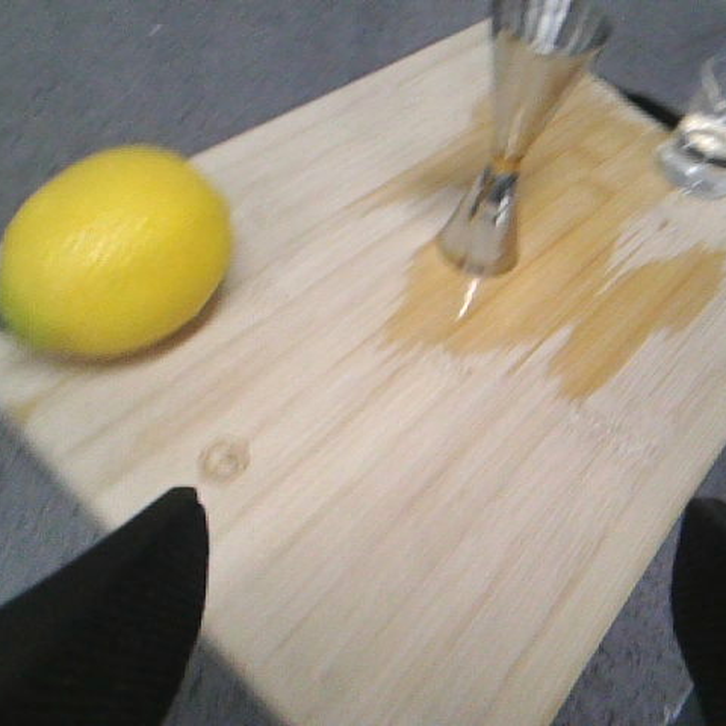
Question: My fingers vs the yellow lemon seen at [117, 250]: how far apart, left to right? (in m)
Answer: 0.106 m left, roughly.

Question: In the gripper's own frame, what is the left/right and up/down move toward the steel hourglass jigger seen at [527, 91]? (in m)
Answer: It's 0.033 m right and 0.058 m up.

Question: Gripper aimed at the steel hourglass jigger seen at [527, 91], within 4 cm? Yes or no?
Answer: No.

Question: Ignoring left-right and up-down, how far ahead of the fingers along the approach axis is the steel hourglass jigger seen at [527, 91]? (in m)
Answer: Close to 0.198 m.

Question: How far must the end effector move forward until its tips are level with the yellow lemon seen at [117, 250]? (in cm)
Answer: It's 14.5 cm.

